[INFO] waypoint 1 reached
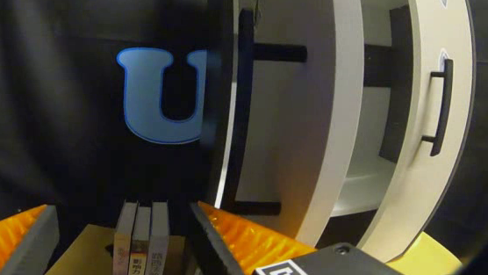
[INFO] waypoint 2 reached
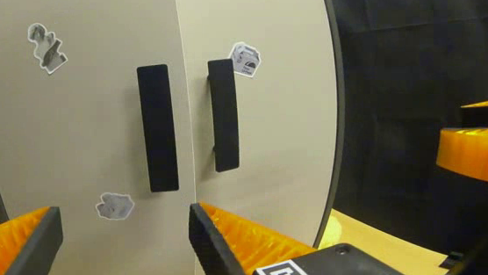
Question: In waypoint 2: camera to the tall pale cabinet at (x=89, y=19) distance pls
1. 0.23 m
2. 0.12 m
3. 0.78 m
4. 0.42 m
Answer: 1

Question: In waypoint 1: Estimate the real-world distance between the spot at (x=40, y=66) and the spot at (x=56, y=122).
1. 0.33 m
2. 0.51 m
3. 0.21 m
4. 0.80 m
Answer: 3

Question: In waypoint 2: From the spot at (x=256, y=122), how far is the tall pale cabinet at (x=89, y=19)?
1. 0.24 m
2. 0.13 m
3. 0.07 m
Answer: 1

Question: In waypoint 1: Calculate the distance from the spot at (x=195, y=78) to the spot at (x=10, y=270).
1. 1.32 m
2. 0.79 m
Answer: 2

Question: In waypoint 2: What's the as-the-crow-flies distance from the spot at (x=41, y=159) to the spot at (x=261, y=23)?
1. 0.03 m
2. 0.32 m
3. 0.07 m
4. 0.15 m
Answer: 2

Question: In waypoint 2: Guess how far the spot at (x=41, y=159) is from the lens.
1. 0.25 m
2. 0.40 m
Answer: 1

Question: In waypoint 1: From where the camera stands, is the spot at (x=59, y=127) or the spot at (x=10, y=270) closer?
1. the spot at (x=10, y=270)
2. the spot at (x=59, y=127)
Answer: 1

